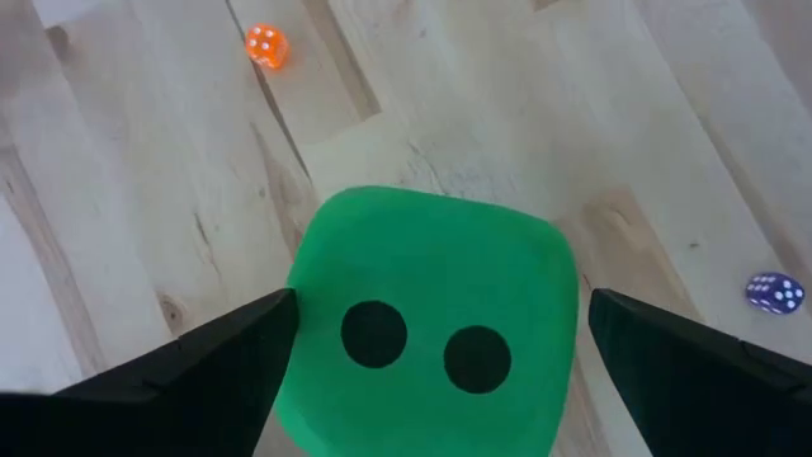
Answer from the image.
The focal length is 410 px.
**Is the green die at pixel column 433, row 279 supposed to come closer to the camera or go farther from the camera to get to the tiny purple die at pixel column 774, row 292?
a: farther b: closer**
a

**Would the orange die at pixel column 267, row 42 have to shift to the right or to the left to be centred horizontally in the shot?
a: left b: right**
b

**So in this frame, is the tiny purple die at pixel column 774, row 292 off to the right or the left of the gripper?
a: left b: right**
b

**The orange die at pixel column 267, row 42: which way does the green die at pixel column 433, row 279 have to move to get there, right or left?
a: left b: right**
a

**What vertical direction in the picture is the tiny purple die at pixel column 774, row 292 from the orange die at pixel column 267, row 42, up or down?
a: down b: up**
a

**If a person carried the orange die at pixel column 267, row 42 to the green die at pixel column 433, row 279, would they be moving it farther from the camera or closer to the camera?
a: closer b: farther**
a

